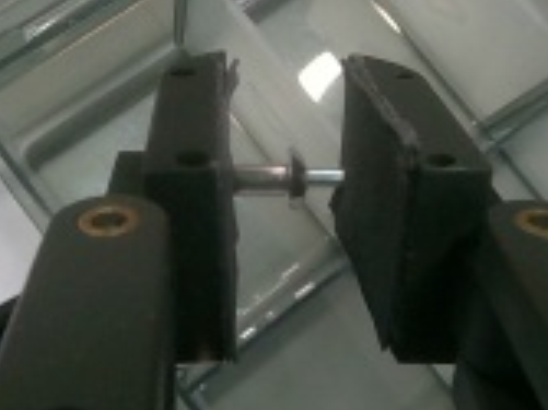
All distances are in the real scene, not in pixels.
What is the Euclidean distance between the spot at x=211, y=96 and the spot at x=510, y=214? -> around 4.5 cm
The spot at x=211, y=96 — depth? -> around 10.3 cm
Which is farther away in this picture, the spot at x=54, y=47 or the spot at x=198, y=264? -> the spot at x=54, y=47
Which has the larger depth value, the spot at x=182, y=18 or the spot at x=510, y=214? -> the spot at x=182, y=18
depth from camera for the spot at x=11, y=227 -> around 15.4 cm
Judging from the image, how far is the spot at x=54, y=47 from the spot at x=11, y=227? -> around 4.2 cm
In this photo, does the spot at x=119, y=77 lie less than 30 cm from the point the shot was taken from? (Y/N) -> Y
